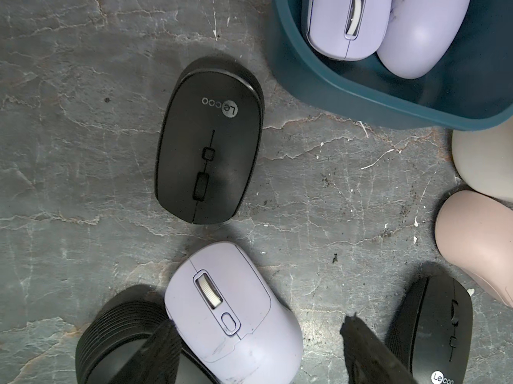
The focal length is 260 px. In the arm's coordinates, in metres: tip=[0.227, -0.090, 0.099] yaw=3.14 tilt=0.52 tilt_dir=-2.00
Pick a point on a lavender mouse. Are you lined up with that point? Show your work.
Lavender mouse: pixel (233, 322)
Where the gripper would land: (238, 282)
Gap right in the image ≈ -0.004 m
Gap up in the image ≈ -0.021 m
Image right, in the arm's axes = (cos(yaw), sin(yaw)) = (cos(3.14), sin(3.14)) = (-1.000, 0.002)
Image up, in the arm's axes = (-sin(yaw), cos(yaw)) = (-0.002, -1.000)
Move = gap right * image right + gap up * image up = -0.004 * (-1.000, 0.002) + (-0.021) * (-0.002, -1.000) = (0.004, 0.021) m
Target = tip + move = (0.227, -0.090) + (0.004, 0.021) = (0.231, -0.069) m
Distance to move = sqrt(0.004^2 + 0.021^2) = 0.021 m
Lined up (within 0.02 m)? 0.021 >= 0.02, so no
